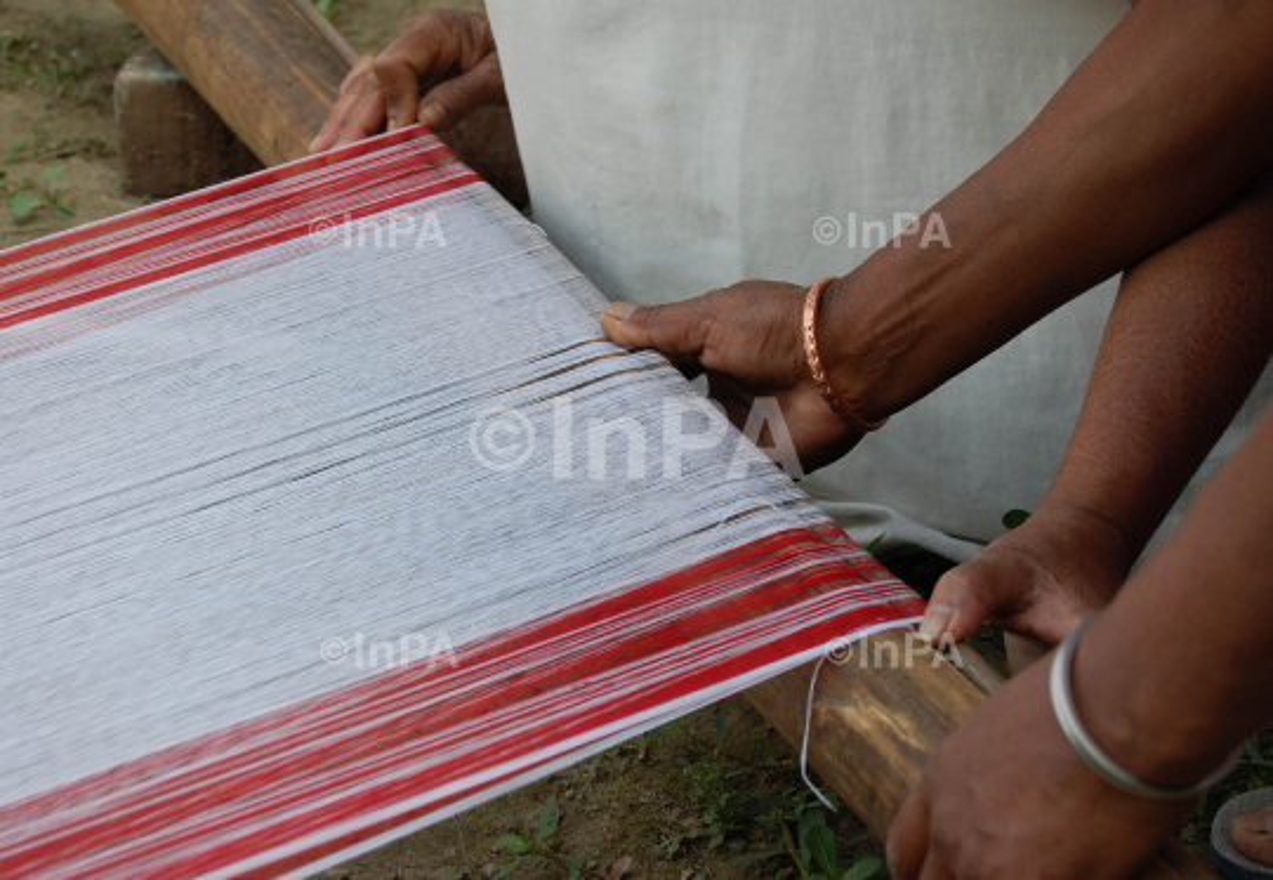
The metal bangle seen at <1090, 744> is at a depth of 615mm.
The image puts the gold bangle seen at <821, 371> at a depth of 859mm.
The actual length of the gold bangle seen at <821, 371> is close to 67mm.
